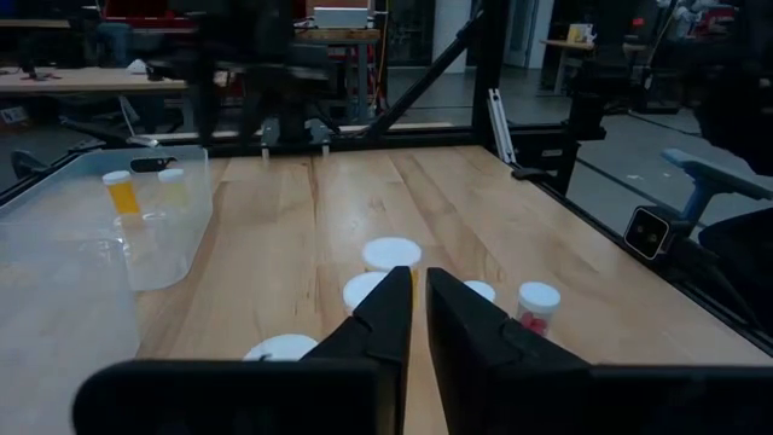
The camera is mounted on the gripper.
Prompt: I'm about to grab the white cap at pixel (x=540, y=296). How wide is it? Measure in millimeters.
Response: 28 mm

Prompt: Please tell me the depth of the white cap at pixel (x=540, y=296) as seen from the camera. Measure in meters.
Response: 0.264 m

